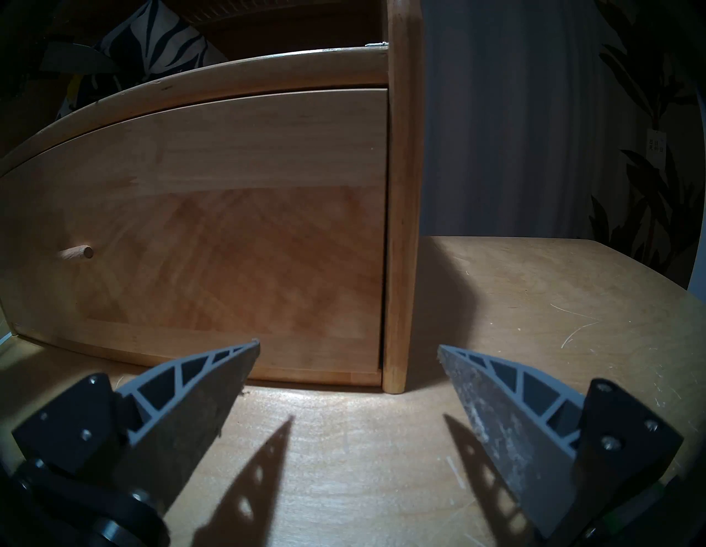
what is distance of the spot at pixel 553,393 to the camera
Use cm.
6cm.

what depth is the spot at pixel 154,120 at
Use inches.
4in.

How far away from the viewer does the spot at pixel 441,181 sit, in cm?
89cm.

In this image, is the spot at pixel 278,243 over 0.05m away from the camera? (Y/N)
Y.

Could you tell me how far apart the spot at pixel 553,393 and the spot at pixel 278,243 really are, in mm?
114mm.

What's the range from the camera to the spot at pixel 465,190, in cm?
90cm.

